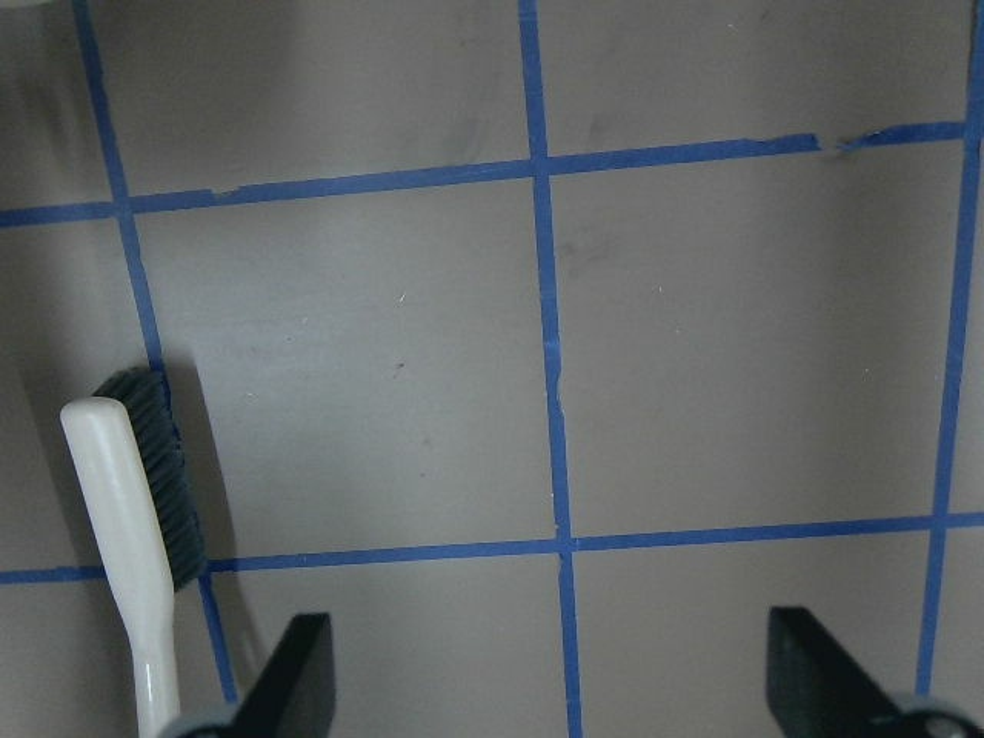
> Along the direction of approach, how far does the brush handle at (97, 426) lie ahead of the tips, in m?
0.232 metres from the fingertips.
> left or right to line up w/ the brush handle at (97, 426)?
Should be left.
